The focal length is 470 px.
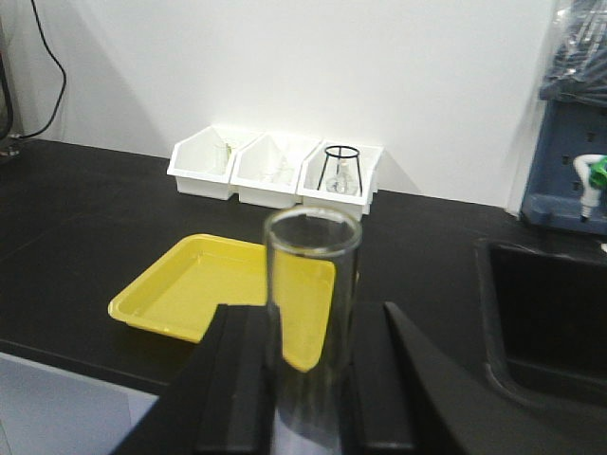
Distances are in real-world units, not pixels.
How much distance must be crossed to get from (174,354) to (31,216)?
56.4 centimetres

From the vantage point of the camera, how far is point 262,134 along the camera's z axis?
1243 mm

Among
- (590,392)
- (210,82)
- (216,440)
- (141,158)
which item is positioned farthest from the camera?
(141,158)

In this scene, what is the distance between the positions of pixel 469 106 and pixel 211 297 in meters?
0.733

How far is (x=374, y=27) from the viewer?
1.075 meters

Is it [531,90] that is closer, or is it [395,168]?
[531,90]

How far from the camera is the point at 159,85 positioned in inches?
50.54

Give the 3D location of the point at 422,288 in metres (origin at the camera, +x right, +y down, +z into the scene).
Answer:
(0.208, 0.132, 0.819)

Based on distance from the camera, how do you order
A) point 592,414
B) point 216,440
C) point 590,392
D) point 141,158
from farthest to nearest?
1. point 141,158
2. point 590,392
3. point 592,414
4. point 216,440

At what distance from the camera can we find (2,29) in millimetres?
1344

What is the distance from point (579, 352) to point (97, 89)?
1378 mm

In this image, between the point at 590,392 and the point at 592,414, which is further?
the point at 590,392

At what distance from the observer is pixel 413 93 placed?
1.110 m

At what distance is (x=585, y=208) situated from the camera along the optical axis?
2.665 feet

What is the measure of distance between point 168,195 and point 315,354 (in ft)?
3.549

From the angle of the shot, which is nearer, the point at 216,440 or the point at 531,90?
the point at 216,440

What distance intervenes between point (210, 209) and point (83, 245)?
279 millimetres

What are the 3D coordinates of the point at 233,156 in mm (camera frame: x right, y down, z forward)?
(-161, -131, 1085)

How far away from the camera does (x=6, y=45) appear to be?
1.363 m

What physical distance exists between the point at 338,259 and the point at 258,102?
3.832ft

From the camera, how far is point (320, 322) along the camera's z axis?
0.104 meters

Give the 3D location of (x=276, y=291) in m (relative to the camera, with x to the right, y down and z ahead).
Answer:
(-0.006, 0.018, 0.110)

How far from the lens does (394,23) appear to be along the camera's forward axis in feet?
3.479
